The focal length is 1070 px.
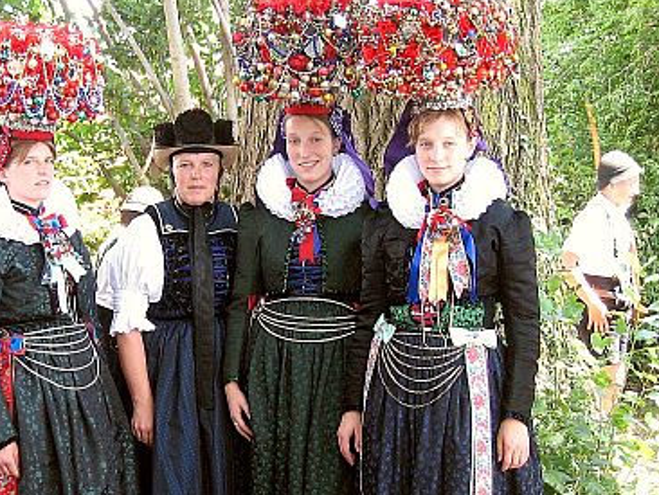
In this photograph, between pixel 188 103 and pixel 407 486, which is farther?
pixel 188 103

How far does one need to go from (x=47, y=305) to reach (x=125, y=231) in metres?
0.38

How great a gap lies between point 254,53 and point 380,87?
17.3 inches

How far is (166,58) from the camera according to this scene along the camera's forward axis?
8735mm

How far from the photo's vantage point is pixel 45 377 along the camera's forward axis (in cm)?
314

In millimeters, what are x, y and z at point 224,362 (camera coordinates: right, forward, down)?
(-329, 3325, 360)

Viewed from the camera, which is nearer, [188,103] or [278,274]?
[278,274]

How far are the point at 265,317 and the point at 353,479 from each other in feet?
1.85

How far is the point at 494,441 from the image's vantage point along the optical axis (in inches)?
116

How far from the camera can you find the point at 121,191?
787 cm

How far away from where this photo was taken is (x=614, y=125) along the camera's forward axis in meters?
10.1

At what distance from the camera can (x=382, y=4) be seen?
297 cm

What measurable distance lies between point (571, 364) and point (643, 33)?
663 centimetres

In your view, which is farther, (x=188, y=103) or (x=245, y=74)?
(x=188, y=103)

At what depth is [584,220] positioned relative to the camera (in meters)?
5.67

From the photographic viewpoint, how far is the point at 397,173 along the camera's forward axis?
3065mm

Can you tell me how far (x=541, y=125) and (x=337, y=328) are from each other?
1.27m

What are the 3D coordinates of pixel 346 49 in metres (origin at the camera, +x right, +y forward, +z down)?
(0.05, 3.23, -0.59)

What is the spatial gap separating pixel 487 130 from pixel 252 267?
3.35ft

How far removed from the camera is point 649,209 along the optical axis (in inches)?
368

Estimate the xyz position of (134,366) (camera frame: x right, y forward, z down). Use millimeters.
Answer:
(-613, 3326, 372)
